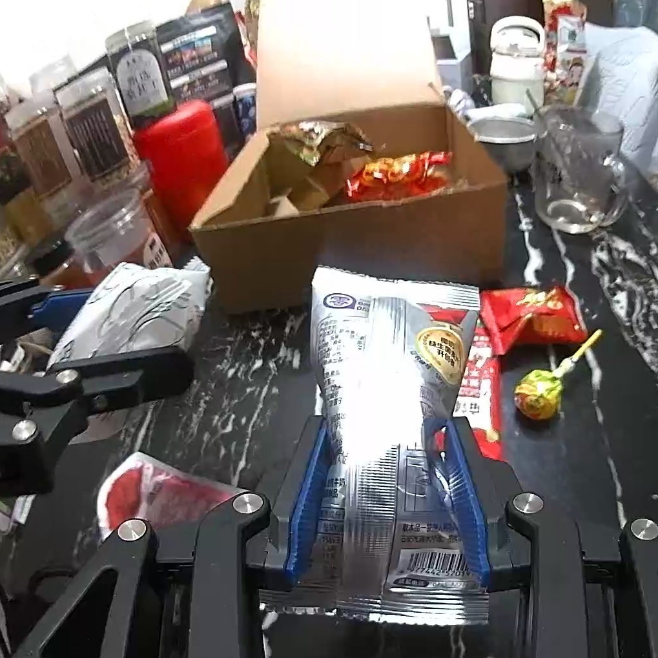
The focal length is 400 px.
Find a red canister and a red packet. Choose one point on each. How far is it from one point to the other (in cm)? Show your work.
Red canister: pixel (182, 152), depth ≈ 35.6 cm
Red packet: pixel (396, 175), depth ≈ 34.1 cm
Gap across the image ≈ 23.2 cm
Depth gap = 35.6 - 34.1 = 1.5 cm
Distance = √(gap across the image² + depth gap²) = √(23.2² + 1.5²) = 23.2 cm
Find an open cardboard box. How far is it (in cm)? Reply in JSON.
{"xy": [350, 242], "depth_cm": 27.7}
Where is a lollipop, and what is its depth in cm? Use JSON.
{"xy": [537, 391], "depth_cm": 21.1}
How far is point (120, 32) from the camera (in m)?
0.246
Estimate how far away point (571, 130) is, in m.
0.281
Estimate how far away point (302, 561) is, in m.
0.069
